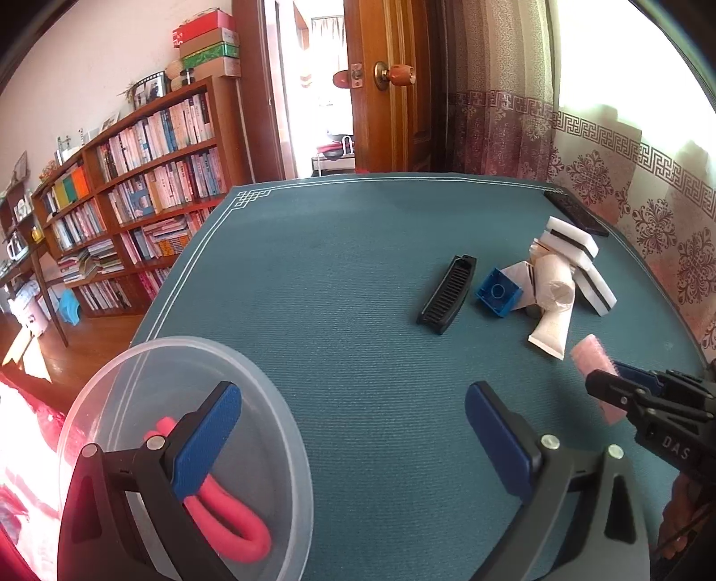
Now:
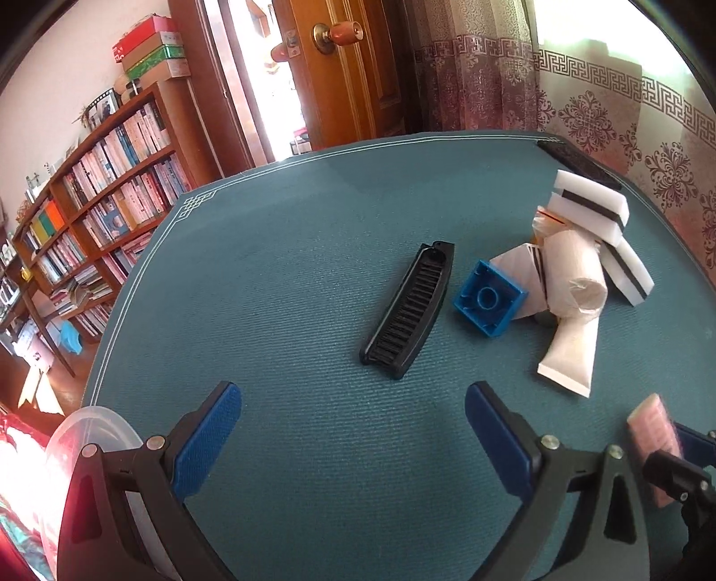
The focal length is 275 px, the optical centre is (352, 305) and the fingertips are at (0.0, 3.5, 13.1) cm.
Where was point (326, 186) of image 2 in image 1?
[376, 204]
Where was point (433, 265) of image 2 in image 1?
[463, 270]
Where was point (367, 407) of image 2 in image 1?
[420, 350]
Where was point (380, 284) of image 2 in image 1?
[424, 277]
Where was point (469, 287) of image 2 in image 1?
[486, 284]
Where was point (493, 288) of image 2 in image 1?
[502, 284]
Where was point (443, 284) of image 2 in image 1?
[468, 283]
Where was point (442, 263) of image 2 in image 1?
[468, 270]
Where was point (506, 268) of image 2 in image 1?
[511, 274]
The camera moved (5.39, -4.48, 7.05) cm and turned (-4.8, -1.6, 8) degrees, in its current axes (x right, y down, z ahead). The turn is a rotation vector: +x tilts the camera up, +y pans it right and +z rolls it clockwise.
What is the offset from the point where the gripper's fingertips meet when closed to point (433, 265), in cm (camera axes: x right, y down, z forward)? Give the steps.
Match in image 1: (463, 270)
Lens distortion: too large to triangulate
Depth ≈ 17.8 cm
Right of the camera ≈ 5.5 cm
Down from the camera ≈ -2.7 cm
From the fingertips = (right, down, depth) − fingertips = (5.5, -2.7, 17.8) − (0.0, 3.5, 13.1) = (5.5, -6.2, 4.7) cm
Would the fingertips close on that exact spot? no
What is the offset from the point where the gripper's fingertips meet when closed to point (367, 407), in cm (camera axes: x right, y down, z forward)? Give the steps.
Match in image 1: (420, 350)
Lens distortion: small
Without the rotation = (420, 350) rotated by (4.8, 1.6, -8) degrees = (432, 317)
Shift in y = 317 − 407 = -90 px
Pixels from centre = 317 − 305 = 12 px
Depth = (focal length × move down − pixels from centre × move ahead) / shift = (275 × (-4.48) − 12 × 7.05) / (-90) = (-1232 − 84.6) / (-90) = -1316.6 / (-90) = 14.6 cm
Right of the camera ≈ 0.9 cm
Down from the camera ≈ 5.7 cm
From the fingertips = (right, down, depth) − fingertips = (0.9, 5.7, 14.6) − (0.0, 3.5, 13.1) = (0.9, 2.2, 1.5) cm
Would the fingertips close on that exact spot? no
